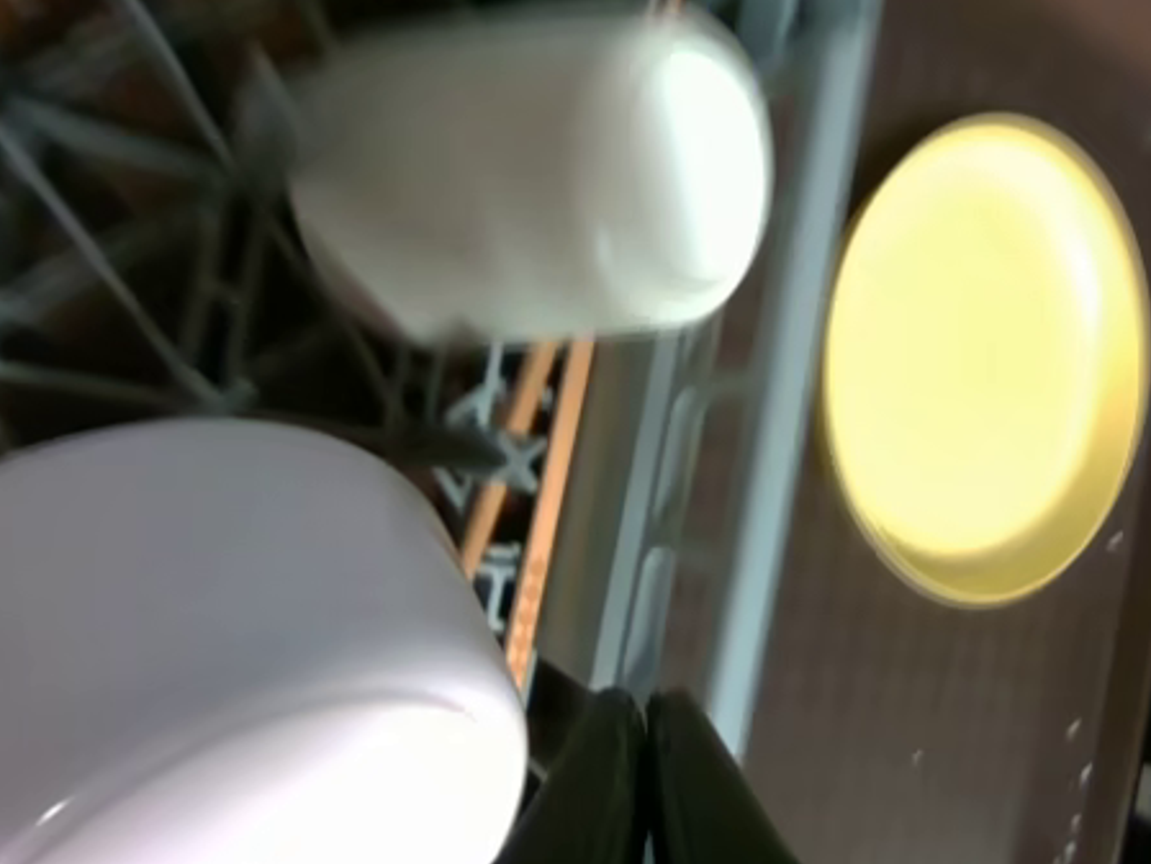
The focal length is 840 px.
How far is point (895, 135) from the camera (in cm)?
32.1
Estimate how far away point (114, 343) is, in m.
0.19
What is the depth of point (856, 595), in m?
0.33
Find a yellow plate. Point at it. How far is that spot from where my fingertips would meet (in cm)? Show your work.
Where the fingertips would meet: at (626, 731), depth ≈ 9.5 cm
Yellow plate: at (985, 345), depth ≈ 35.1 cm
Forward = object depth − fingertip depth = 35.1 − 9.5 = 25.6 cm
Right of the fingertips ≈ 14.9 cm
Down from the fingertips ≈ -7.2 cm
Total distance = √(forward² + right² + down²) = √(25.6² + 14.9² + (-7.2)²) = 30.5 cm
